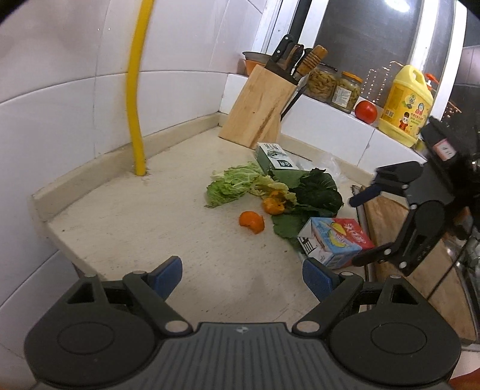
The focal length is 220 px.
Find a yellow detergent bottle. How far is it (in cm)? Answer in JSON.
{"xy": [405, 105], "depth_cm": 43.2}
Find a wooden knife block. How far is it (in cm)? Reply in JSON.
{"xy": [258, 108], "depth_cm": 49.9}
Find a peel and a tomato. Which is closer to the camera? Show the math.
Peel: at (252, 221), depth: about 31.0 cm
Tomato: at (366, 111), depth: about 51.4 cm
Depths: 31.0 < 51.4
Closer: peel
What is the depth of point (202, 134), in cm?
56.2
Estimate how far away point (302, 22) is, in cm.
53.0
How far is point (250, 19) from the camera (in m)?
0.50
